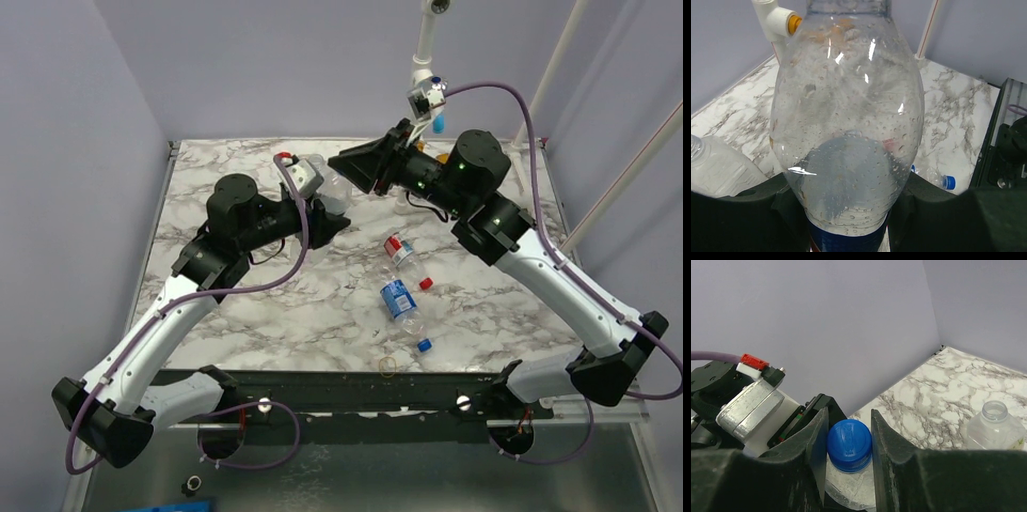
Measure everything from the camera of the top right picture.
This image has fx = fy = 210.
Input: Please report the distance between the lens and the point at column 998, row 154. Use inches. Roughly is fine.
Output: 21 inches
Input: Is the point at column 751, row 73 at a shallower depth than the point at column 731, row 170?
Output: no
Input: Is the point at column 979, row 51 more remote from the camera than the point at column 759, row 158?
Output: yes
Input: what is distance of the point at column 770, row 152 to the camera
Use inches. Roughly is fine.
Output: 20 inches
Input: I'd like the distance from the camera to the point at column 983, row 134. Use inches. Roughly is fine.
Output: 22 inches
